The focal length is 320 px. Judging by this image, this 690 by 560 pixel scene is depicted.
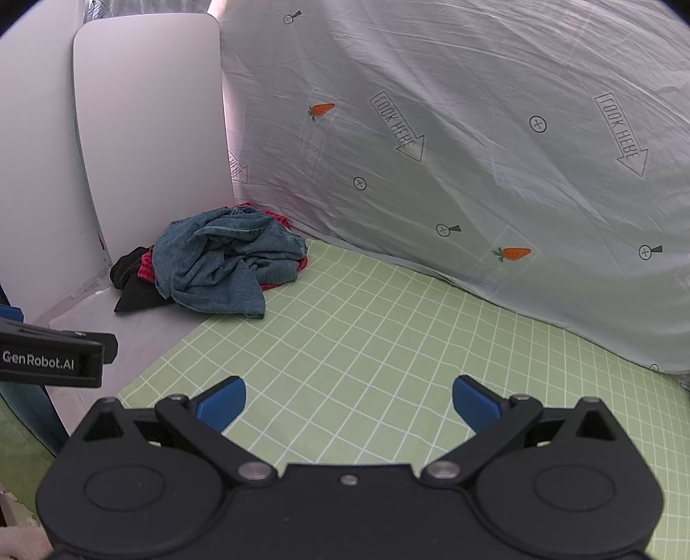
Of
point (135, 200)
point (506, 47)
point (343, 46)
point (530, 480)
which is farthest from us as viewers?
point (135, 200)

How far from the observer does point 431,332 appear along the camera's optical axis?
50.2 centimetres

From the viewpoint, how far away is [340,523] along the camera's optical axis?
42 mm

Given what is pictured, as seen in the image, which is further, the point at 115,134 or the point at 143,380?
the point at 115,134

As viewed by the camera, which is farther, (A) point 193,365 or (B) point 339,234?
(B) point 339,234

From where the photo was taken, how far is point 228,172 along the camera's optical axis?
30.04 inches

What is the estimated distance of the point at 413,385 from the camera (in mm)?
417

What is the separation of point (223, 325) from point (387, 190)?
365 mm

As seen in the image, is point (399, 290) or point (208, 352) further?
point (399, 290)

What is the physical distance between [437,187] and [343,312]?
0.259 metres

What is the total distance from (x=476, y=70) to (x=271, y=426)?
572mm

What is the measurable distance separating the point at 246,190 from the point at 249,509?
843 millimetres

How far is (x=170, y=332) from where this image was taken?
0.445m

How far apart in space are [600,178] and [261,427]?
56.8 centimetres

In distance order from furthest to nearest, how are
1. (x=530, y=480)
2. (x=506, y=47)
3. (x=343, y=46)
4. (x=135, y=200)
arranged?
(x=135, y=200) → (x=343, y=46) → (x=506, y=47) → (x=530, y=480)

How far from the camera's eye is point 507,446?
2.48 inches

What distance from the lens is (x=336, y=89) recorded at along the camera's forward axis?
1.671 ft

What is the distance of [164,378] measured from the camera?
376 millimetres

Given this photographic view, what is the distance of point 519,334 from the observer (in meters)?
0.515

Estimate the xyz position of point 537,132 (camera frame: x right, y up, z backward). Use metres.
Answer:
(0.267, 0.239, -0.365)

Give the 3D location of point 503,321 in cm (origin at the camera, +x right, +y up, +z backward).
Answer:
(27.4, -4.3, -53.9)

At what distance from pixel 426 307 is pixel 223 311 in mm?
341

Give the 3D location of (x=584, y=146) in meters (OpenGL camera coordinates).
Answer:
(0.327, 0.214, -0.329)
